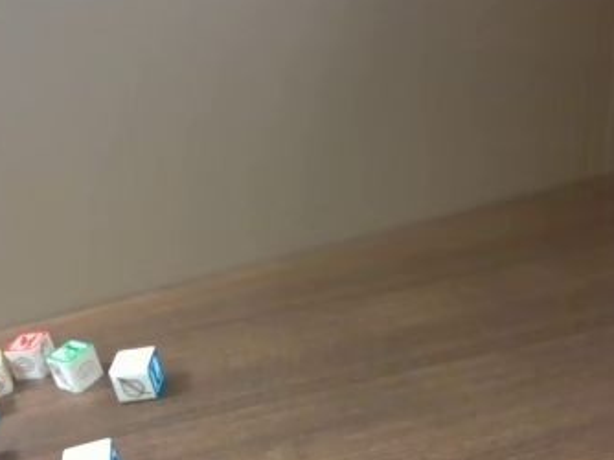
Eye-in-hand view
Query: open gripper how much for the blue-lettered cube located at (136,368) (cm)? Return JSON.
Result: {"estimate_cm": 3.8}
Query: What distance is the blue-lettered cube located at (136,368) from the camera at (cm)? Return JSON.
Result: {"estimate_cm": 44.4}
